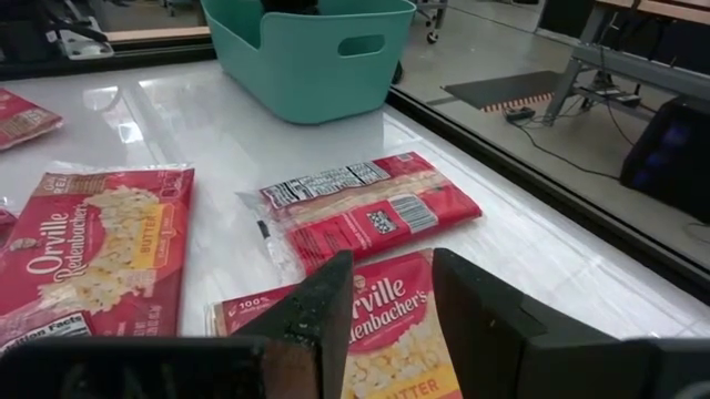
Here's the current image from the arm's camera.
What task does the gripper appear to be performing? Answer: The gripper appears to be reaching to pick up a package of popcorn.
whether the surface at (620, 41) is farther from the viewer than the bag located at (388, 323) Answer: Yes
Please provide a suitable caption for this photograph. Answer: A dark robotic gripper is positioned over red popcorn packages near a teal bin.
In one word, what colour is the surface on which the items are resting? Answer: White
